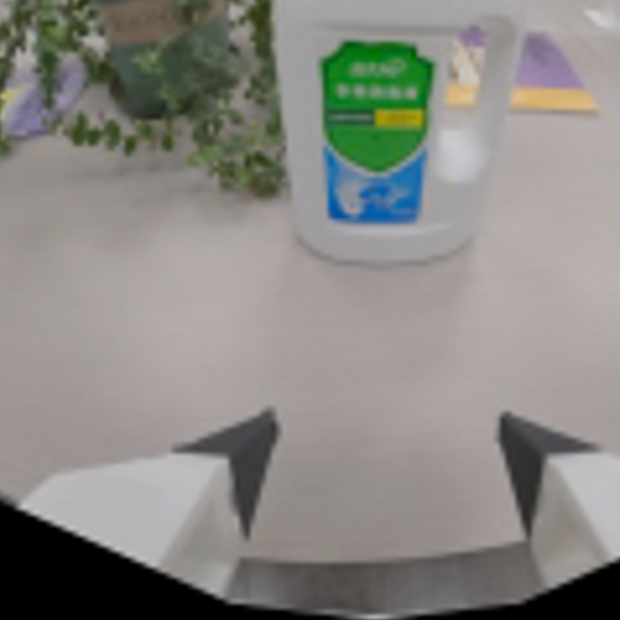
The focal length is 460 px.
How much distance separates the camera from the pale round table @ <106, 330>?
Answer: Around 28.7cm.
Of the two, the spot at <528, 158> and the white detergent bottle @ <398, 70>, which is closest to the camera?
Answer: The white detergent bottle @ <398, 70>.
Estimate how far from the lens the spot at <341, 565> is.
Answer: Around 20.4cm.
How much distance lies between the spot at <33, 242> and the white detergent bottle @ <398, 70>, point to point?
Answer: Around 32.6cm.
